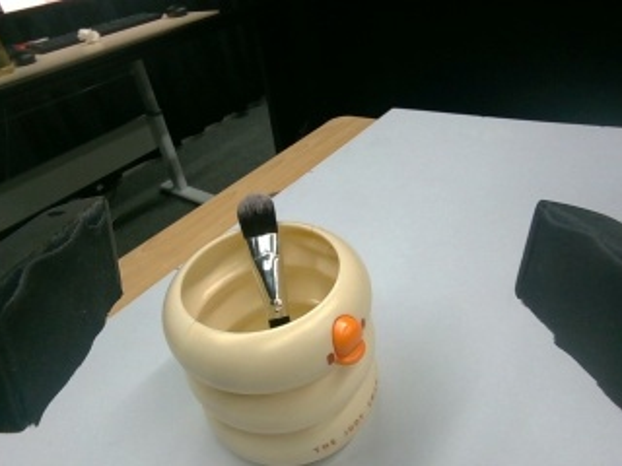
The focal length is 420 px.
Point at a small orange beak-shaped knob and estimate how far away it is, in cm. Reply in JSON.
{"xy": [348, 344], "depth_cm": 17.5}
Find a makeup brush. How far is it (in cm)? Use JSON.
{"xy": [257, 212], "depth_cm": 22.6}
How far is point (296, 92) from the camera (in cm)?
141.9
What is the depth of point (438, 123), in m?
0.542
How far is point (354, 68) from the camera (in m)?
1.099
